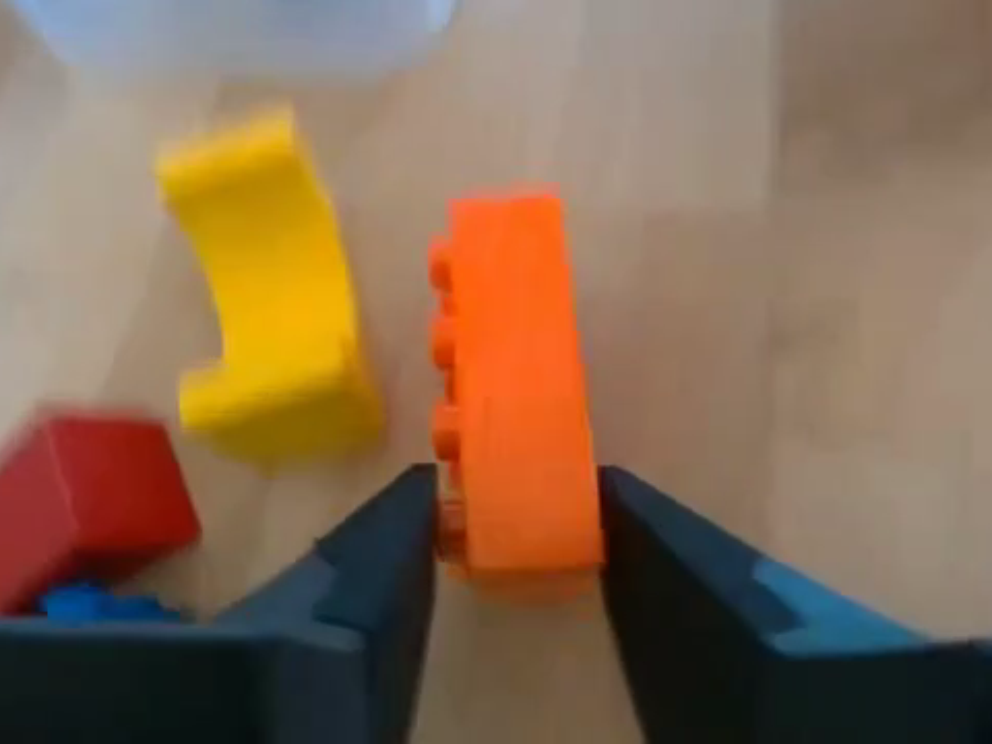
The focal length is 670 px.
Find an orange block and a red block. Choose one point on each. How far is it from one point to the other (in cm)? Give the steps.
Orange block: at (511, 383), depth ≈ 9.8 cm
Red block: at (54, 513), depth ≈ 11.7 cm
Offset in the image plane ≈ 8.2 cm
Depth offset = 11.7 - 9.8 = 1.9 cm
Distance = √(offset in the image plane² + depth offset²) = √(8.2² + 1.9²) = 8.4 cm
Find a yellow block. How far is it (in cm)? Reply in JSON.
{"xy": [275, 292], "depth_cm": 13.8}
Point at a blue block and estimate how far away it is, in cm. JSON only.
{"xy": [100, 606], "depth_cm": 11.1}
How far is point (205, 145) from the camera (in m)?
0.137
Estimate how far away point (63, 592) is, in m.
0.115
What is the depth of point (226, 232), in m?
0.140
